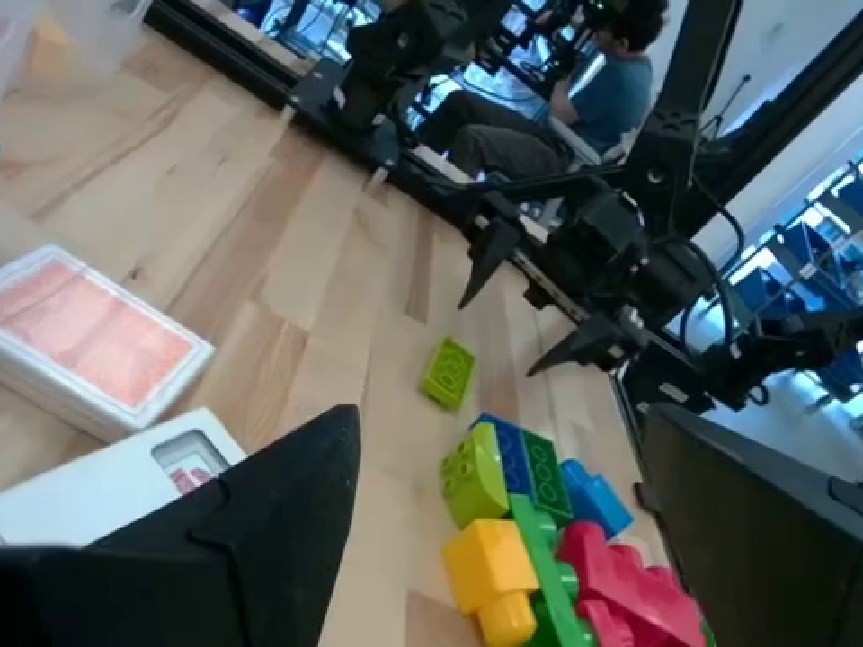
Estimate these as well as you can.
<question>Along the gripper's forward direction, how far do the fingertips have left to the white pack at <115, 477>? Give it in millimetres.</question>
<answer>roughly 90 mm</answer>
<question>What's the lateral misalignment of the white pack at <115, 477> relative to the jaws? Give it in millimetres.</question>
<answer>left by 140 mm</answer>
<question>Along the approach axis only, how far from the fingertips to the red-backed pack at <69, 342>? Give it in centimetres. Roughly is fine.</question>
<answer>roughly 13 cm</answer>
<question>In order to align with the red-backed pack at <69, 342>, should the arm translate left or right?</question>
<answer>left</answer>
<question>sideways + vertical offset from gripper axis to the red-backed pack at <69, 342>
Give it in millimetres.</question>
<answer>left by 177 mm, down by 34 mm</answer>
